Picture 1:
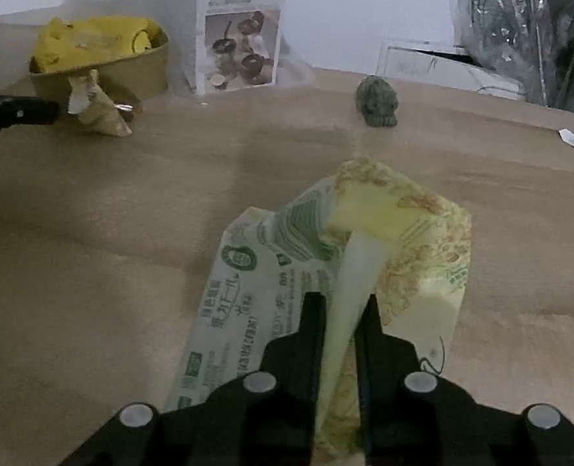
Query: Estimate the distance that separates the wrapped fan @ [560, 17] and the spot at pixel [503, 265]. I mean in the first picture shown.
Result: 526 mm
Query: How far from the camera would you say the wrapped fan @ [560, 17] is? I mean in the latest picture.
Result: 467 mm
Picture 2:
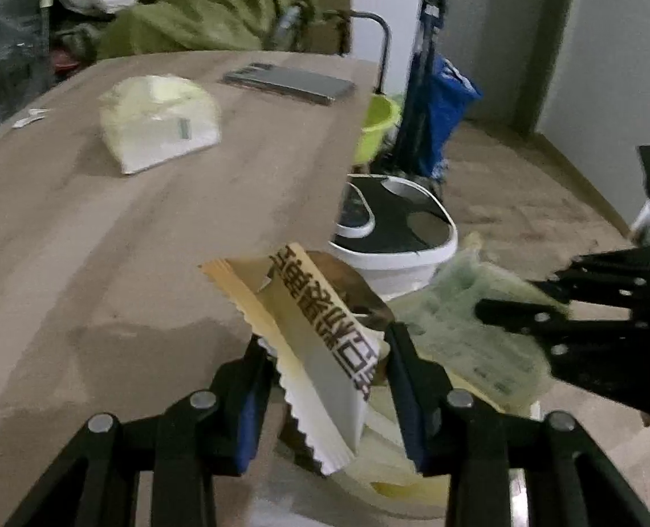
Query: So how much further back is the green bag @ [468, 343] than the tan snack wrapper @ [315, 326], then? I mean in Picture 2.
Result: 105 mm
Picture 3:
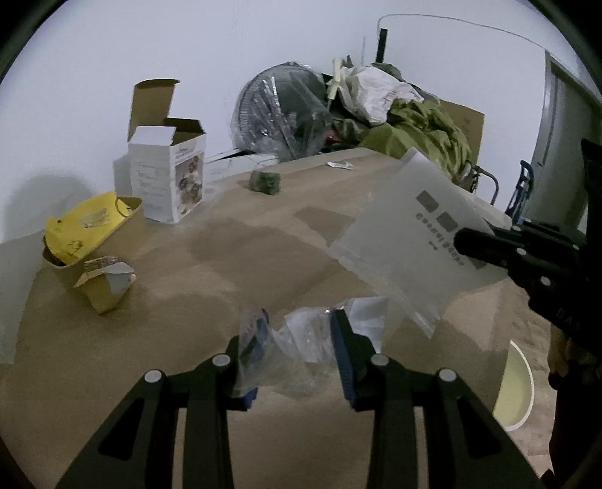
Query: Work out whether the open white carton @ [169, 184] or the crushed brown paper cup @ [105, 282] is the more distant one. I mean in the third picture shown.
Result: The open white carton
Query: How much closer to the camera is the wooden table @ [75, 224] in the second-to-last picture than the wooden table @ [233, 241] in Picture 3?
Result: 86 mm
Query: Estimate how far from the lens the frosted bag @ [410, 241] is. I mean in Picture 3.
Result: 149 mm
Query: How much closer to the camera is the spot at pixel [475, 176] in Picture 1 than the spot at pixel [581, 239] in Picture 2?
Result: 1094 mm
